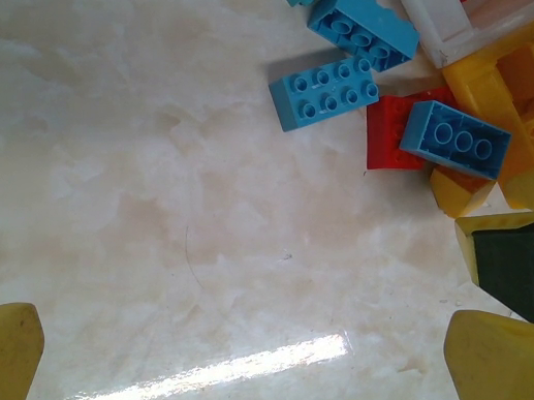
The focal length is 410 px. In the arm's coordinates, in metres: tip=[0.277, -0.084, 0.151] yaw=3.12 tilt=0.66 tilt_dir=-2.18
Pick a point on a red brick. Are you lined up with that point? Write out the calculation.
Red brick: at (398, 129)
Spot straight below the gripper: (143, 259)
Gap right in the picture ~ 0.159 m
Gap up in the picture ~ 0.081 m
Picture right, in the arm's axes = (cos(yaw), sin(yaw)) = (cos(3.12), sin(3.12)) = (-1.000, 0.022)
Picture up, in the arm's axes = (-sin(yaw), cos(yaw)) = (-0.022, -1.000)
Move = gap right * picture right + gap up * picture up = 0.159 * (-1.000, 0.022) + 0.081 * (-0.022, -1.000) = (-0.161, -0.078) m
Target = tip + move = (0.277, -0.084) + (-0.161, -0.078) = (0.116, -0.162) m
Length of the move = sqrt((-0.161)**2 + (-0.078)**2) = 0.179 m
Lined up (within 0.02 m)? 0.179 >= 0.02, so no
